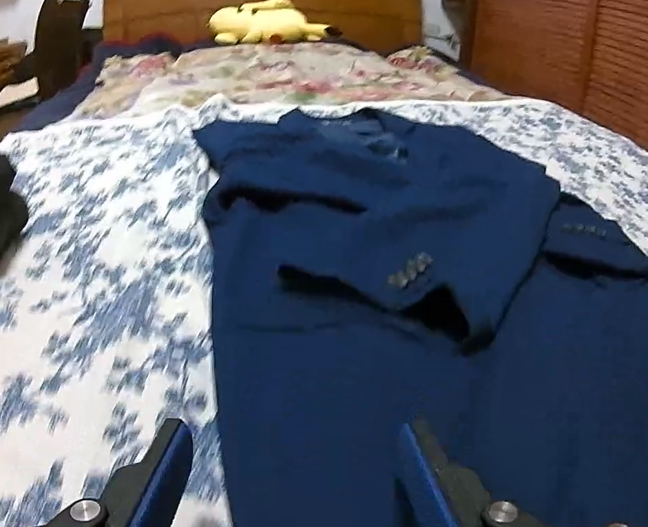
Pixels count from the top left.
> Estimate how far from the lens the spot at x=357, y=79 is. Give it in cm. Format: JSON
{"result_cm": 114.6}
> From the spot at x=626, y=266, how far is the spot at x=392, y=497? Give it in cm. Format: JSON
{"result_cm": 31.8}
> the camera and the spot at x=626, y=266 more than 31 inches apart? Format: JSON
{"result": false}
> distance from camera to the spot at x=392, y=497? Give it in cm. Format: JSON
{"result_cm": 13.3}
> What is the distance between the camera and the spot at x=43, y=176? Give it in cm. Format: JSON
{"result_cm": 44.2}
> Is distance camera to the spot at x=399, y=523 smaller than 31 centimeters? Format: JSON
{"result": true}
